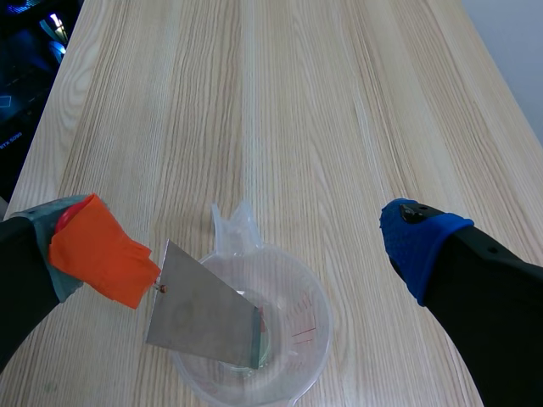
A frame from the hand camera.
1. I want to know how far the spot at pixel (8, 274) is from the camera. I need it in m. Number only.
0.075
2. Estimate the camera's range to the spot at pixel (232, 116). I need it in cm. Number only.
36.6
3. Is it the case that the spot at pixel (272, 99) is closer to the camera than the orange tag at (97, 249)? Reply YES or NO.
NO
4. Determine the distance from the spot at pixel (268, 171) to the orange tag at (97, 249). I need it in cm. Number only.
25.7
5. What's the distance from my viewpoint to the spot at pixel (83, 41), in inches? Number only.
15.1
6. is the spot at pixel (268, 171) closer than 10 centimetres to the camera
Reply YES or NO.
NO
